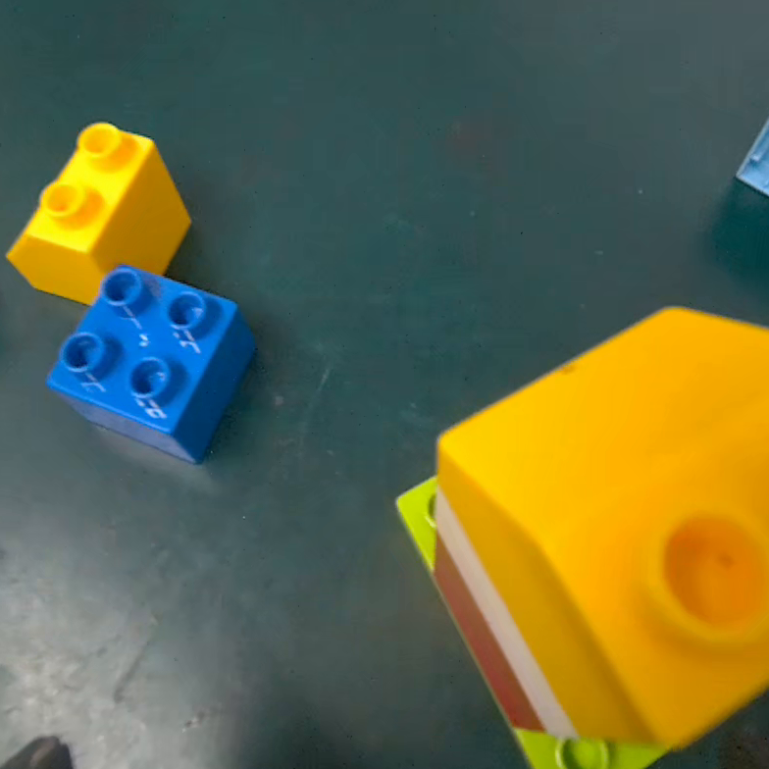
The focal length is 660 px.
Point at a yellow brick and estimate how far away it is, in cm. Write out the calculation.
Position in the image: (108, 215)
Endpoints: (66, 297), (153, 143)
Apparent span = sqrt((153 - 66)^2 + (297 - 143)^2) = 177 px
Physical span: about 4.2 cm
Depth = focal length * physical span / apparent span = 660 * 4.2 / 177 = 15.7 cm
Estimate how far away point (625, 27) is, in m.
0.210
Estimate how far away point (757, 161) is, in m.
0.176
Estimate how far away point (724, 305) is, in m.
0.172
